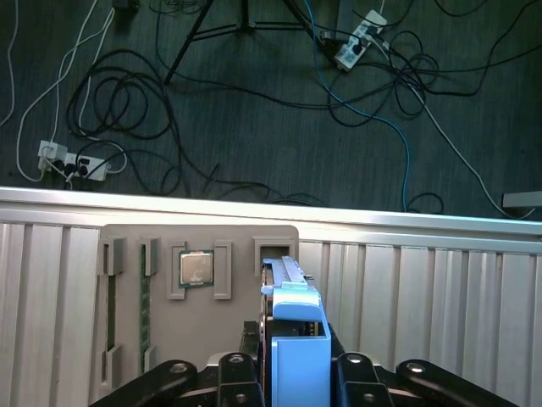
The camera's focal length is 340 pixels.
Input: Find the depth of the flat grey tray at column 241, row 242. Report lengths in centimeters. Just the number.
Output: 35.5
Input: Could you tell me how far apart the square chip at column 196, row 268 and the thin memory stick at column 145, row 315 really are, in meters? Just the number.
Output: 0.068
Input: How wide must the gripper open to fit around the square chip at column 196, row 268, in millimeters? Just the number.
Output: 34
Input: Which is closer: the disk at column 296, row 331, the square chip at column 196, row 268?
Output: disk
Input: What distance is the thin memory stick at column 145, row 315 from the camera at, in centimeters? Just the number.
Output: 33.4
